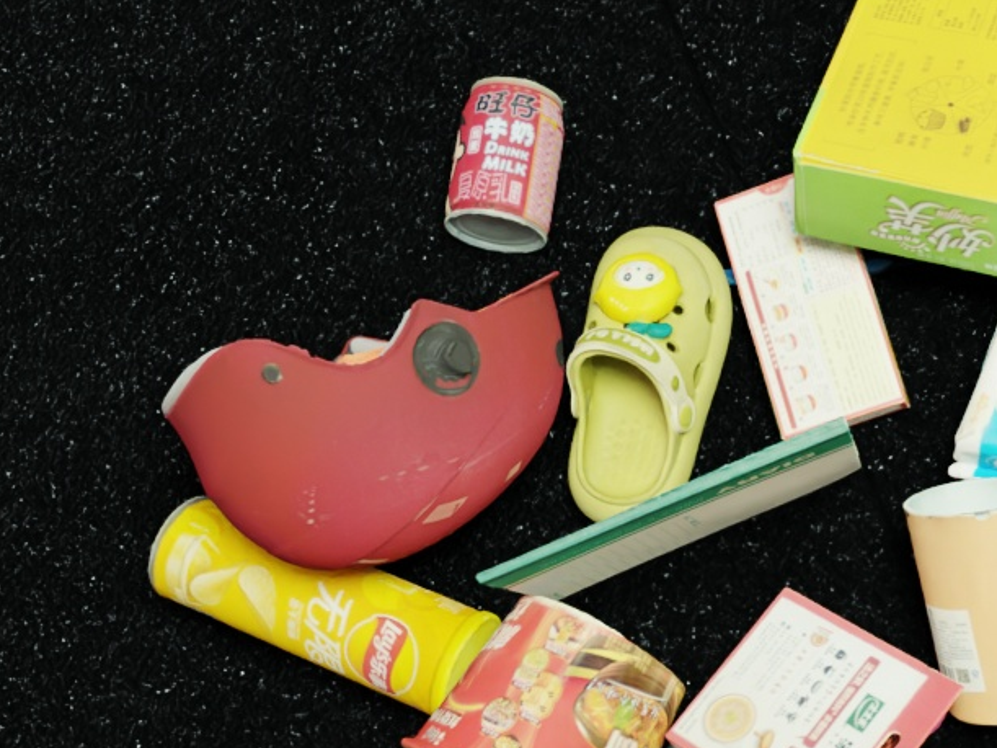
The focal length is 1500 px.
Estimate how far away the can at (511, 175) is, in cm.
95.3
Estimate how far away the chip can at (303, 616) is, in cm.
91.2
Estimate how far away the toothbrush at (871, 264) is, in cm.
92.3
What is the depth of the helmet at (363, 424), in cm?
87.0
